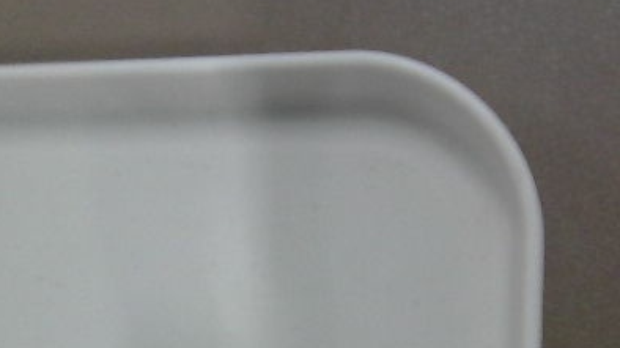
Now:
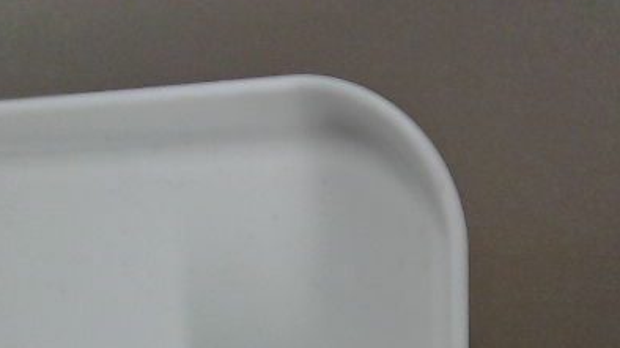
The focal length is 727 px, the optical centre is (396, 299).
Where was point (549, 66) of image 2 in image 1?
out of view
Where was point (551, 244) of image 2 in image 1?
out of view
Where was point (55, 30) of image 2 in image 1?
out of view
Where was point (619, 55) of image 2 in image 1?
out of view
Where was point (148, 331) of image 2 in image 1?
out of view
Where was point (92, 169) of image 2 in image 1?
out of view
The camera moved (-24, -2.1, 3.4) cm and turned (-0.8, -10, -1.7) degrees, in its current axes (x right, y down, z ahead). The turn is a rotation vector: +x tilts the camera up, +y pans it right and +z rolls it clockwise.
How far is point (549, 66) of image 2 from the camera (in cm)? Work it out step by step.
Match in image 1: out of view, so can't triangulate
Depth by eye ≈ 19.1 cm
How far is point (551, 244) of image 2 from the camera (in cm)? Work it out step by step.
Match in image 1: out of view, so can't triangulate
Depth by eye ≈ 19.5 cm
